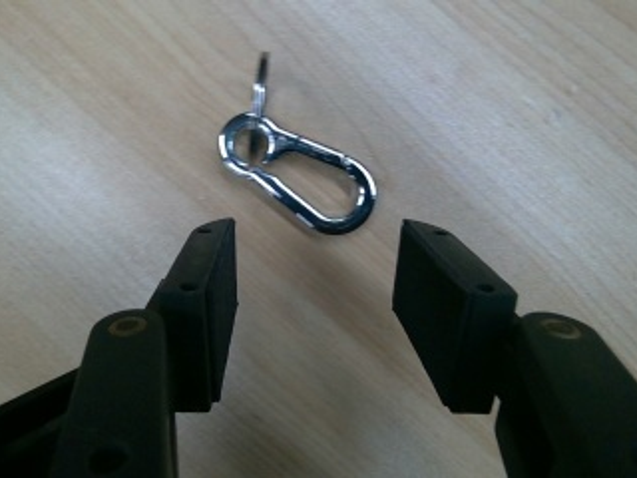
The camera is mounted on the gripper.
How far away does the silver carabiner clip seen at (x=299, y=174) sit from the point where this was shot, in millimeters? 129
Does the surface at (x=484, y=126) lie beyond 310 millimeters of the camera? No
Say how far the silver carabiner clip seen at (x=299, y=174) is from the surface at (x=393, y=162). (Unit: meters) 0.028
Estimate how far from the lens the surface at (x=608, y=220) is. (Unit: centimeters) 13.6
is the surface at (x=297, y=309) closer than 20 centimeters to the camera Yes
